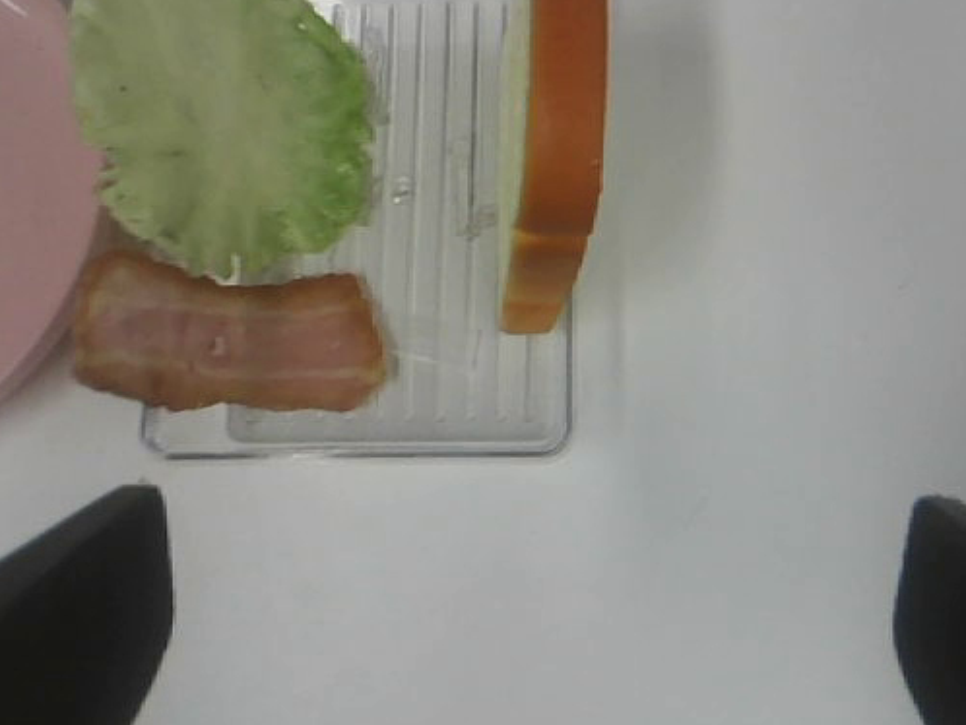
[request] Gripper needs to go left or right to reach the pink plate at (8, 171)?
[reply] Left
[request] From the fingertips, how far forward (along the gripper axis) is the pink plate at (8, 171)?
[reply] 25.3 cm
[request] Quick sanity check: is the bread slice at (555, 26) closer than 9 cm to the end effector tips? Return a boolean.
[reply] False
